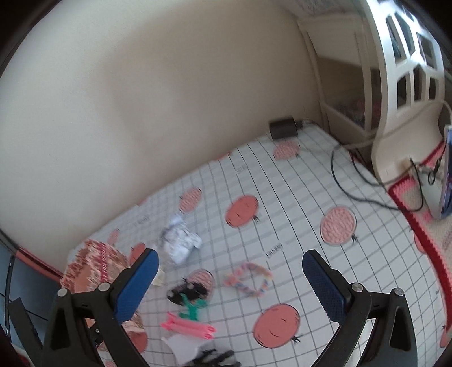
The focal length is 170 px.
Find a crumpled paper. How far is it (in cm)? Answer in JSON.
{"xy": [181, 243], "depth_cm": 29.4}
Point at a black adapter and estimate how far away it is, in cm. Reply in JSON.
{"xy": [282, 128], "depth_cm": 39.2}
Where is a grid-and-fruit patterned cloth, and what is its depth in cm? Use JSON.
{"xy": [297, 203], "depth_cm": 29.9}
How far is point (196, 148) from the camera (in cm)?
49.3
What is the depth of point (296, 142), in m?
0.395
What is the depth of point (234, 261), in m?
0.282
